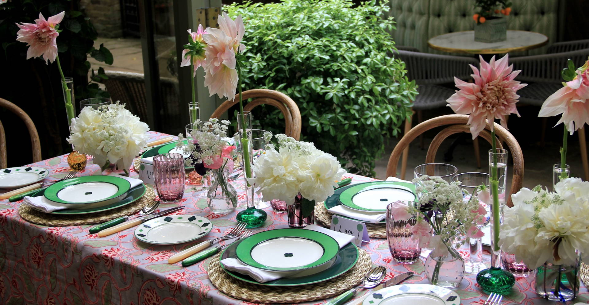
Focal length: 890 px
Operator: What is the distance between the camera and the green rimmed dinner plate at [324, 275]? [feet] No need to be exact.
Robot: 6 feet.
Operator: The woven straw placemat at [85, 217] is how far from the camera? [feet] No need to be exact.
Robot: 8 feet.
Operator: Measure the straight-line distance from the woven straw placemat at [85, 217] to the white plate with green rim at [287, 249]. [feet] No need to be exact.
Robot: 2 feet.
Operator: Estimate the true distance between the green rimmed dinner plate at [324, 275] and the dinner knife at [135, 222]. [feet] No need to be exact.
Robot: 2 feet.
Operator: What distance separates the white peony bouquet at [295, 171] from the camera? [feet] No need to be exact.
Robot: 7 feet.
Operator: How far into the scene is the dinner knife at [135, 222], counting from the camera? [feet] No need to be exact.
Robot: 7 feet.
